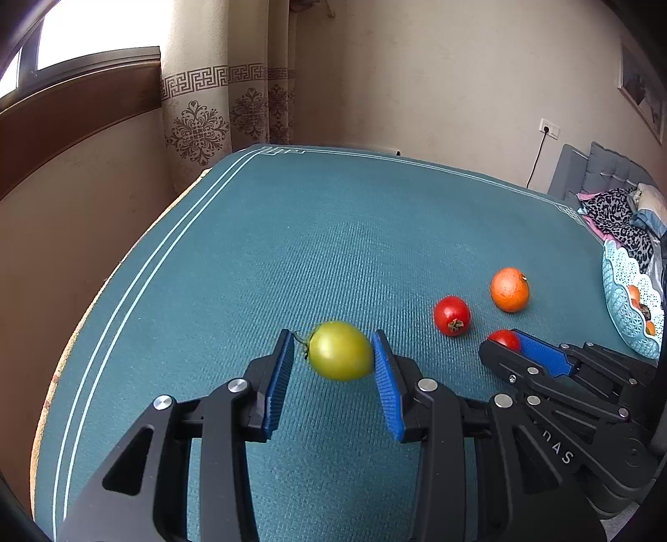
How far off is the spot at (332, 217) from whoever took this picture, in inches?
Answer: It's 10.4 inches away.
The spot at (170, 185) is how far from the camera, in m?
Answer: Estimated at 0.491 meters.
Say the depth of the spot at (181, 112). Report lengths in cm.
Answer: That's 38.3 centimeters.
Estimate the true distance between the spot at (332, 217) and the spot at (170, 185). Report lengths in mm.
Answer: Roughly 465 millimeters.
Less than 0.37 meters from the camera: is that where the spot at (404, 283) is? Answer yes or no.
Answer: Yes.
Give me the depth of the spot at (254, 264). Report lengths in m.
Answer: 0.207 meters from the camera.
